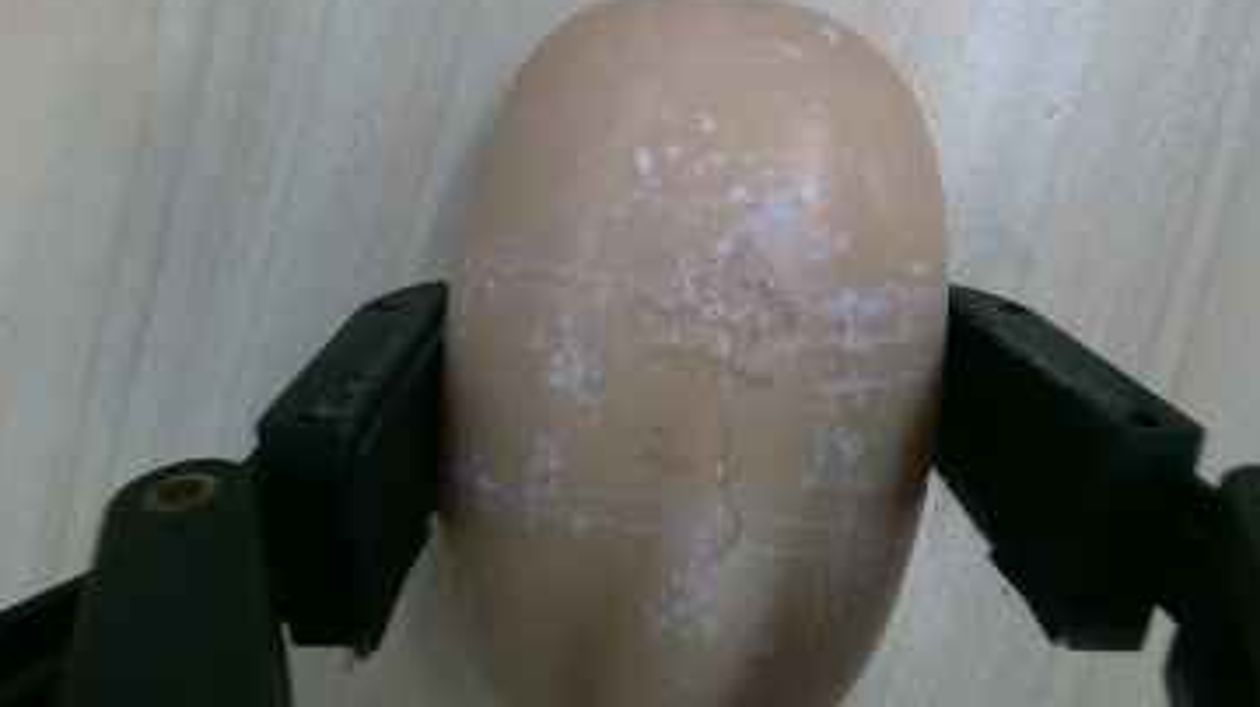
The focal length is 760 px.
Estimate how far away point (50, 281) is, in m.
0.106
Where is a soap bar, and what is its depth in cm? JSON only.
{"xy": [698, 295], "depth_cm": 6.9}
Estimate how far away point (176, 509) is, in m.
0.063
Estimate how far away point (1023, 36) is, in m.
0.104
